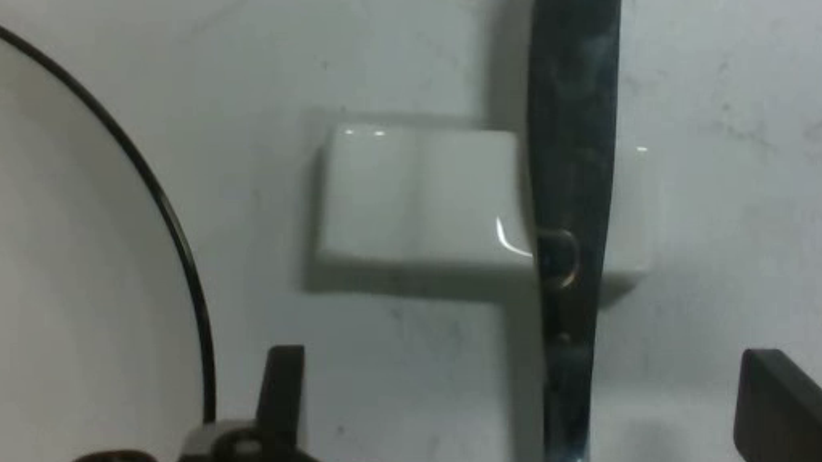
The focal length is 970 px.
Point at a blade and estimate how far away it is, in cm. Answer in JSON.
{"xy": [575, 29], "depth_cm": 19.6}
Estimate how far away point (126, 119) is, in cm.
21.8
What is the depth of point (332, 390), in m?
0.206
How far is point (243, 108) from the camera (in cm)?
21.8
